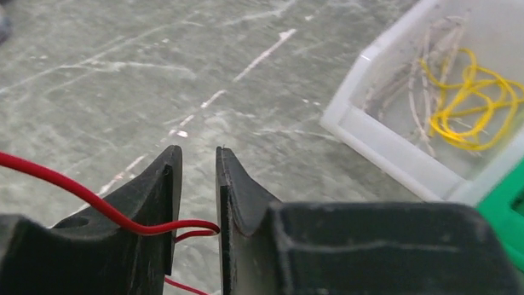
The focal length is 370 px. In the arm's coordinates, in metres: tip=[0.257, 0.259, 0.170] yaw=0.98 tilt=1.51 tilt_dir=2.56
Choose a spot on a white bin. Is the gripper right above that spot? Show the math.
White bin: at (515, 31)
Where the gripper would land: (226, 263)
Offset right in the picture: about 0.253 m
Offset up in the picture: about 0.167 m
Picture right, in the arm's axes = (cos(yaw), sin(yaw)) = (cos(0.98), sin(0.98)) = (0.557, 0.830)
Picture up, in the arm's axes = (-sin(yaw), cos(yaw)) = (-0.830, 0.557)
Move = offset right * picture right + offset up * picture up = 0.253 * (0.557, 0.830) + 0.167 * (-0.830, 0.557) = (0.002, 0.303) m
Goal = tip + move = (0.257, 0.259) + (0.002, 0.303) = (0.259, 0.562) m
Length of the move = sqrt(0.002^2 + 0.303^2) = 0.303 m
Lined up (within 0.02 m)? 0.303 >= 0.02, so no
